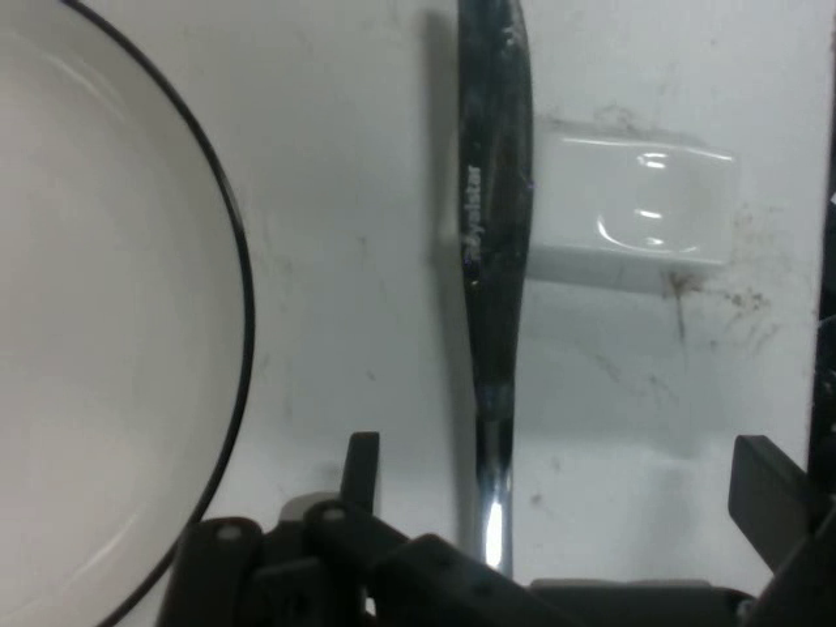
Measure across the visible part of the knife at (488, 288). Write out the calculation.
Actual size ≈ 1.6 cm
Edge pixels: (464, 288), (523, 288)
Size in pixels = 523 − 464 = 59 px
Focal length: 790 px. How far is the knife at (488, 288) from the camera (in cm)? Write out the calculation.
Depth = focal length × actual size ÷ size in pixels = 790 × 1.6 ÷ 59 = 21.4 cm
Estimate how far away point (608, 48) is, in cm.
22.8
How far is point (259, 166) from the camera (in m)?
0.223
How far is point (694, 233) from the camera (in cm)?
21.5
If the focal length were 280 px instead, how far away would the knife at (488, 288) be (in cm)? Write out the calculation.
Depth = focal length × actual size ÷ size in pixels = 280 × 1.6 ÷ 59 = 7.6 cm
